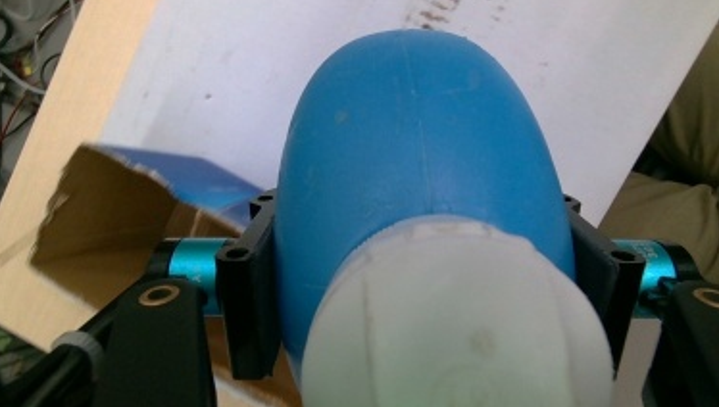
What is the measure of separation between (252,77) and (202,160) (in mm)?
99

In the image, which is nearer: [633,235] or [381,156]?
[381,156]

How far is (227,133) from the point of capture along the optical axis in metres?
0.438

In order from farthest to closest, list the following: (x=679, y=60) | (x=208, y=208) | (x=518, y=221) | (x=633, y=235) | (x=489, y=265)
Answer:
1. (x=633, y=235)
2. (x=679, y=60)
3. (x=208, y=208)
4. (x=518, y=221)
5. (x=489, y=265)

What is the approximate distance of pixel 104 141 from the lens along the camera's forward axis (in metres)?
0.457

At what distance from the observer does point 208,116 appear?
1.441ft

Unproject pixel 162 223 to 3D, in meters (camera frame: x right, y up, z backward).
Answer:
(-0.207, -0.021, -0.443)

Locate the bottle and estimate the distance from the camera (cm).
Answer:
(418, 160), 8.3 cm

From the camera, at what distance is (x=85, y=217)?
33.1cm

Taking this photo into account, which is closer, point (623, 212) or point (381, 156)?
point (381, 156)

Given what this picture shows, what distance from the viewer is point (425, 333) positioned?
0.056m

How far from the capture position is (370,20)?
0.412 metres

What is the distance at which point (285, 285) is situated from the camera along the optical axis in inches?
3.49

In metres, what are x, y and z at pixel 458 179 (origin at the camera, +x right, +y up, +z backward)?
(0.019, 0.005, -0.081)

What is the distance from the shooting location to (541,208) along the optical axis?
0.086 meters

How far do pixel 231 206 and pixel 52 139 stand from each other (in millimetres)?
309
